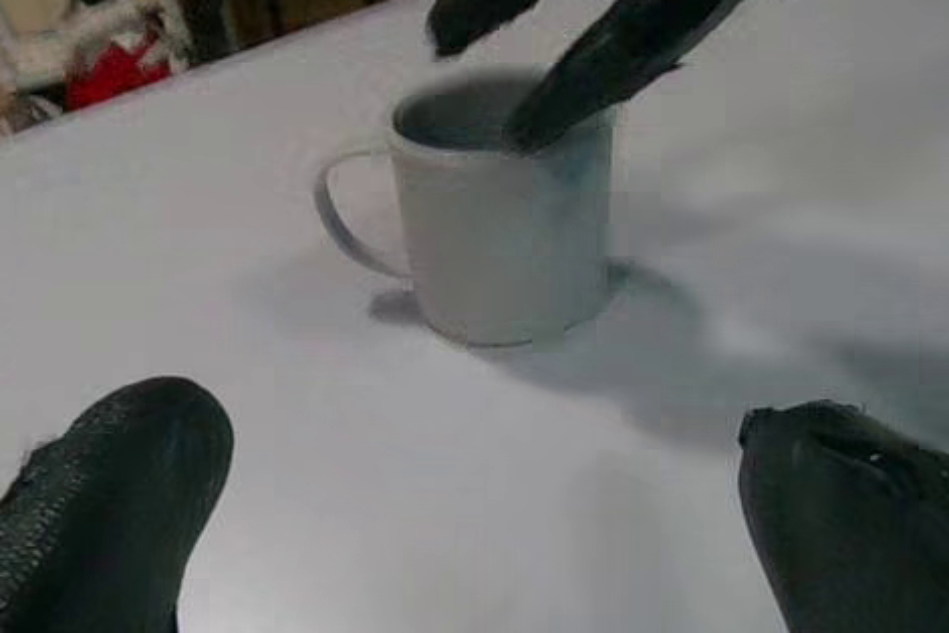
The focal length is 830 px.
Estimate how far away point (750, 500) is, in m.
0.101
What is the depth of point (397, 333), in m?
0.314
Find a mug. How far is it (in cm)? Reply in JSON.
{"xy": [504, 226], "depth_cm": 26.9}
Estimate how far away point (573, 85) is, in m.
0.227
